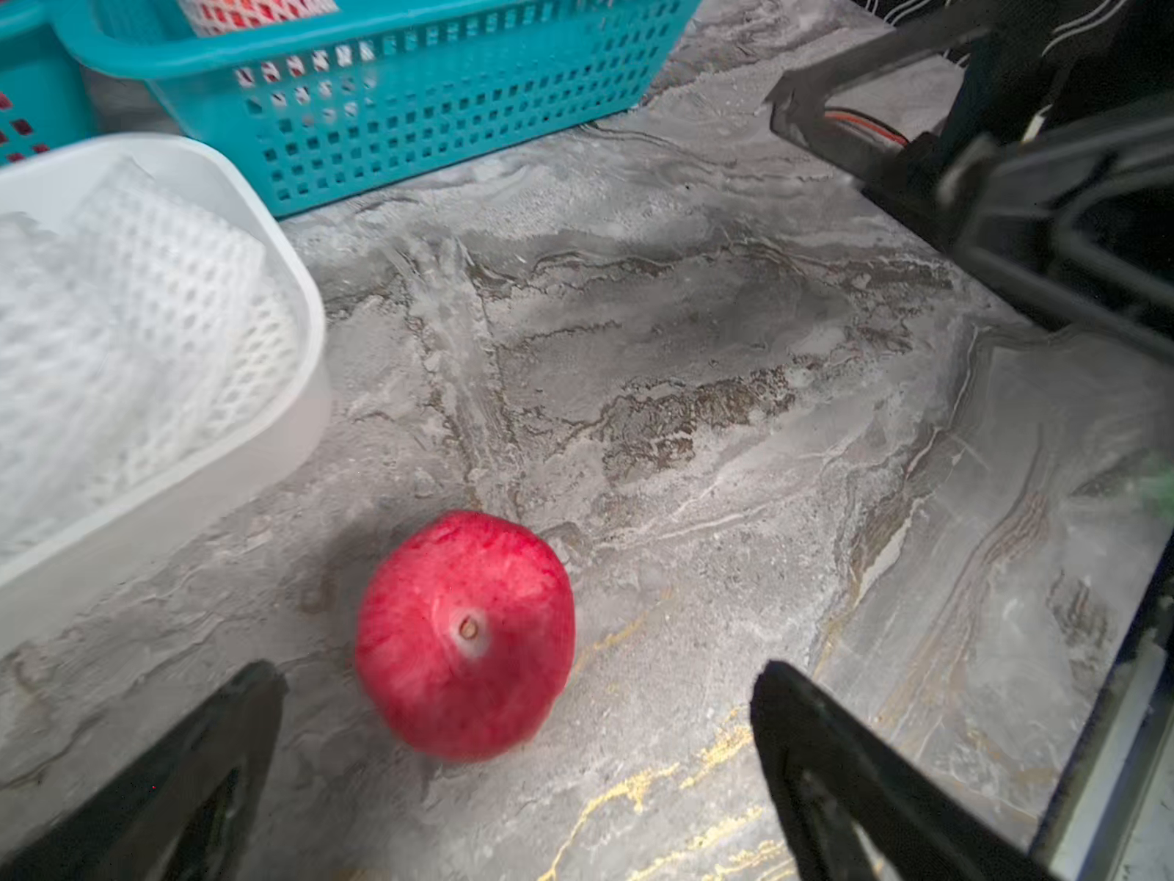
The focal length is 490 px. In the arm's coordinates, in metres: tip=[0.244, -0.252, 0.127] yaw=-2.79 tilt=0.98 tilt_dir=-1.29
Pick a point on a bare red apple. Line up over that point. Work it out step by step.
Bare red apple: at (466, 633)
Spot straight below the gripper: (504, 700)
Offset right in the picture ≈ -0.011 m
Offset up in the picture ≈ 0.016 m
Picture right, in the arm's axes = (cos(yaw), sin(yaw)) = (cos(-2.79), sin(-2.79)) = (-0.939, -0.344)
Picture up, in the arm's axes = (-sin(yaw), cos(yaw)) = (0.344, -0.939)
Move = offset right × picture right + offset up × picture up = -0.011 × (-0.939, -0.344) + 0.016 × (0.344, -0.939) = (0.016, -0.011) m
Target = tip + move = (0.244, -0.252) + (0.016, -0.011) = (0.260, -0.263) m
Distance to move = √(0.016² + (-0.011)²) = 0.019 m
Lined up before the move (within 0.02 m)? 0.019 < 0.02, so yes
